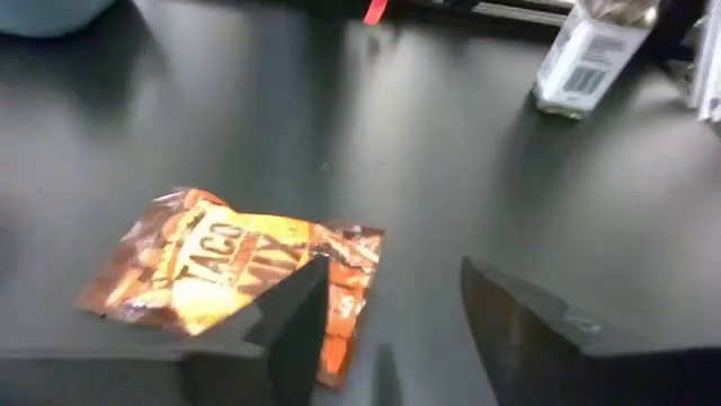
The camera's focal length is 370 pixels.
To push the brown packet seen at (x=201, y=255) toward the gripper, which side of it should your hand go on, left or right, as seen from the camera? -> left
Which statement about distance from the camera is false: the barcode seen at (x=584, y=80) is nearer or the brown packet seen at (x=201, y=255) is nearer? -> the barcode is nearer
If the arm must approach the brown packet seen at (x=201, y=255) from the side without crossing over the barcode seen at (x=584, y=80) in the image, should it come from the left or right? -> left
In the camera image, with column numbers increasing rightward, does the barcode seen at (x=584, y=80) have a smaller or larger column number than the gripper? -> larger
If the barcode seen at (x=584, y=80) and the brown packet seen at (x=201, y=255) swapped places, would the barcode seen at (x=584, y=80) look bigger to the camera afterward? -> yes
